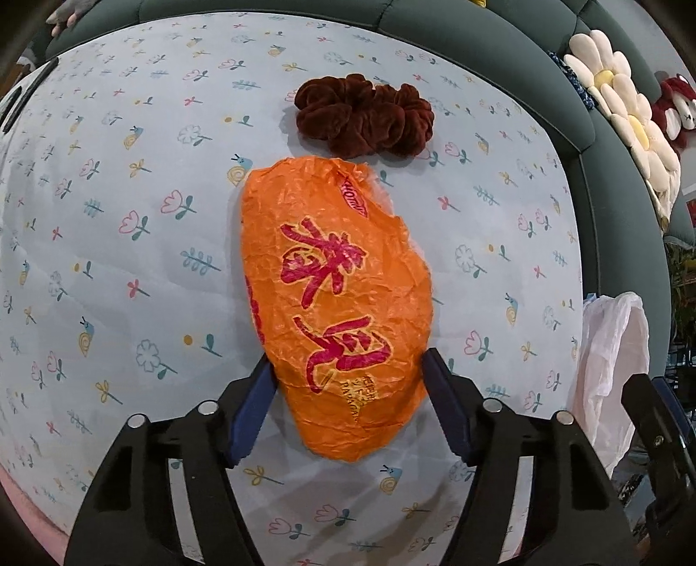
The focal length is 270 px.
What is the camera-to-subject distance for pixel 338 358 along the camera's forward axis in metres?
0.096

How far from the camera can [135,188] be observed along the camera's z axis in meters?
0.117

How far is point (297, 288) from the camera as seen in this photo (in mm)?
99

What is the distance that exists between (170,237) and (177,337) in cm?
5.3

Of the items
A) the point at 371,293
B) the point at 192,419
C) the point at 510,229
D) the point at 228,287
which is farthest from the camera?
the point at 510,229

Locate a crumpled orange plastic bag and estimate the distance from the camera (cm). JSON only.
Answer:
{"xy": [337, 304], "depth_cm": 9.9}

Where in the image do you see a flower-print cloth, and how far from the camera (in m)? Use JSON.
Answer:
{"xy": [130, 261], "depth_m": 0.111}

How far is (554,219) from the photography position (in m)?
0.190

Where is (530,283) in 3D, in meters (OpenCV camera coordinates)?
(0.135, 0.000, 0.167)

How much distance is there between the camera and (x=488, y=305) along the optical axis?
154 millimetres

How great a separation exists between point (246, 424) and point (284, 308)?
0.147 ft

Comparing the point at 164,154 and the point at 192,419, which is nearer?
the point at 192,419

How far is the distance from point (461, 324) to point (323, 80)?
0.566ft

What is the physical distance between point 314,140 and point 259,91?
0.064 metres

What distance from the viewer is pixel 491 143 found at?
0.615 feet

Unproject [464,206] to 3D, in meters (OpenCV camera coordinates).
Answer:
(0.077, -0.051, 0.163)

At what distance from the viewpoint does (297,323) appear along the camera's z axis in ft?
0.319

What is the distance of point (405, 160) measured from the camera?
6.28 inches

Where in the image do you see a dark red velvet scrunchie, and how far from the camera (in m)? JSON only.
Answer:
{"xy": [363, 116], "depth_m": 0.133}

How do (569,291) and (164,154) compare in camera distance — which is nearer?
(164,154)
